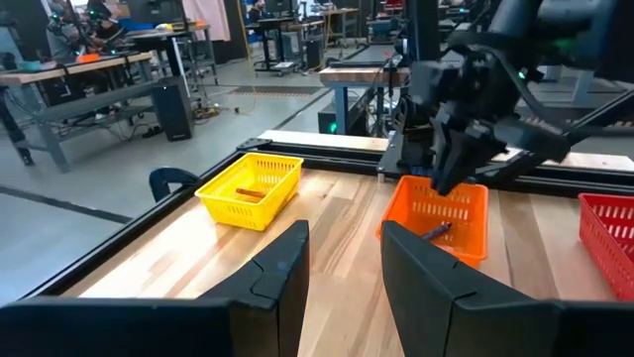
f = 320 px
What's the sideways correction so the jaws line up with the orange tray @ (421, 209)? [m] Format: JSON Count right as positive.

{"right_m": 0.138}

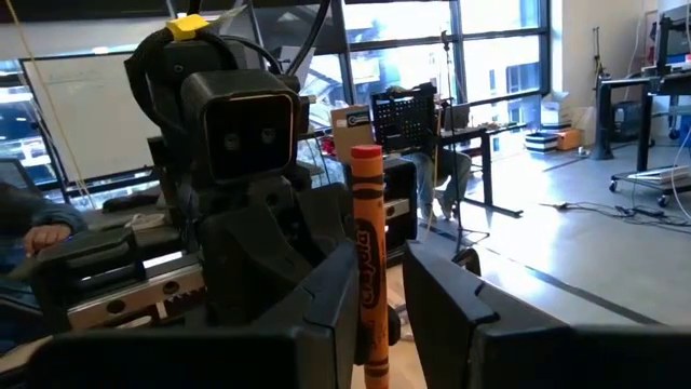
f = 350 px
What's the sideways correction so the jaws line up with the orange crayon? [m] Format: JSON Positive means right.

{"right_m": -0.006}

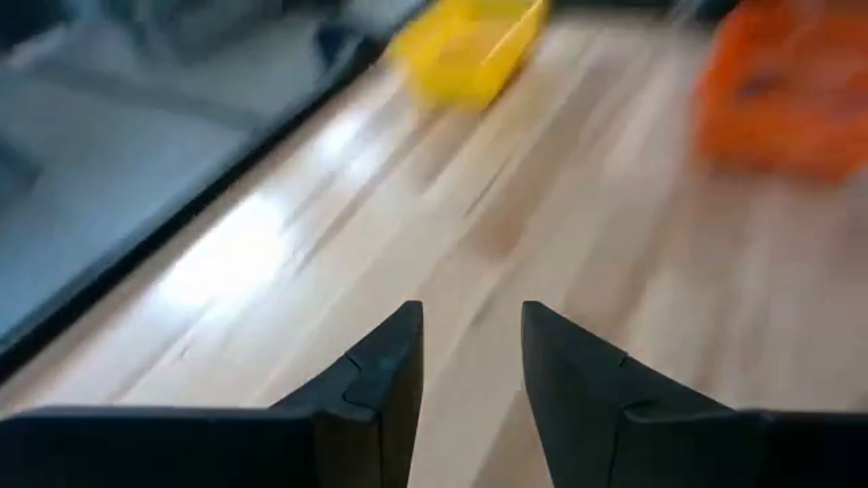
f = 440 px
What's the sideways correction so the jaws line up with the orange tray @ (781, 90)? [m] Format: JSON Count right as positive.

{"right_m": 0.272}

